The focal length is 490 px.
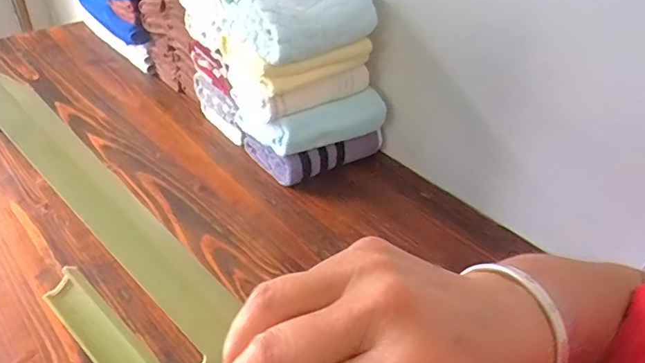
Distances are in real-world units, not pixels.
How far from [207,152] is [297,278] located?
0.603 m

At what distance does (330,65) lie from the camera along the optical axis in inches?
25.49

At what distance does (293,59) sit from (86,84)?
534mm

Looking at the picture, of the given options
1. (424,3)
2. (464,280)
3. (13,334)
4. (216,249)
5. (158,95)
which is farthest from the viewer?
(158,95)

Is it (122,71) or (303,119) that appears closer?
(303,119)

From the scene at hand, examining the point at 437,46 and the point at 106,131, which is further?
the point at 106,131

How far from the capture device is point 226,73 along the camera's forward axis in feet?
2.288

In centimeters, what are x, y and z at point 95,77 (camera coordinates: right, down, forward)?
(-44.7, -20.6, 95.2)

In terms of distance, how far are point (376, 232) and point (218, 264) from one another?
214 mm

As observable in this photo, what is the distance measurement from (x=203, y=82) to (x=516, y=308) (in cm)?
65.6

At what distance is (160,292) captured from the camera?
0.742 feet

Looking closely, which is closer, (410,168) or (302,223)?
(302,223)

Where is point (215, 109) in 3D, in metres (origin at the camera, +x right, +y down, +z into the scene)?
(-0.171, -0.114, 0.776)

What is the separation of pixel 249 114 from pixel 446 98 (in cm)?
27.0

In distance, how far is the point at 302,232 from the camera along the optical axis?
0.633m

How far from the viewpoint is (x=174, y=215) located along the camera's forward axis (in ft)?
2.101

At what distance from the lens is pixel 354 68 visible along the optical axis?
2.277 ft

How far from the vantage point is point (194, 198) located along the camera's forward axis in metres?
0.669

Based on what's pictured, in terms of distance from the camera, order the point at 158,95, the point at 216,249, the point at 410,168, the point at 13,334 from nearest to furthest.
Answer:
the point at 13,334 → the point at 216,249 → the point at 410,168 → the point at 158,95

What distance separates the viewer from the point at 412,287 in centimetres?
17.6

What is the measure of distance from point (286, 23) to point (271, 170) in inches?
8.56

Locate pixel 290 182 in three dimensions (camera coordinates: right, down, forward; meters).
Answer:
(-0.045, 0.001, 0.677)

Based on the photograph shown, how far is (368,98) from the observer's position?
0.716m
